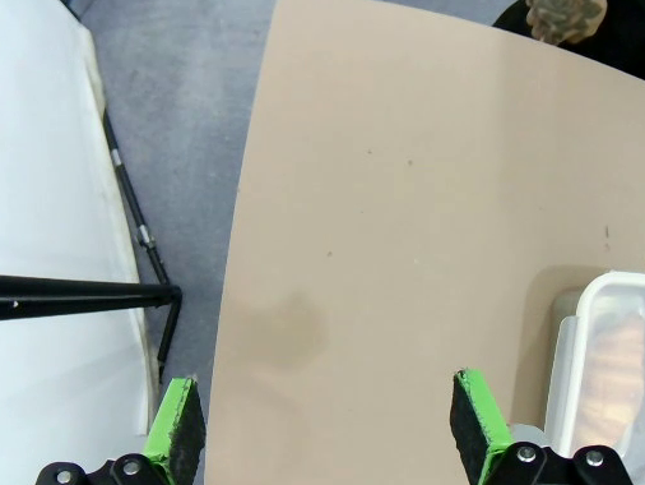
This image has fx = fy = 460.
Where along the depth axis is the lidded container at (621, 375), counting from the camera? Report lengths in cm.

34.0 centimetres

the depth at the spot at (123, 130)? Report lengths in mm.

1274 millimetres

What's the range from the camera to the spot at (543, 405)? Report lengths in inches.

13.5 inches

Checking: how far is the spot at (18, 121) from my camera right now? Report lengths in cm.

82.2 centimetres

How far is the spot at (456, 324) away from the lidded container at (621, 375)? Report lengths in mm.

170 millimetres

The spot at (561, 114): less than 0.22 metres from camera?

no

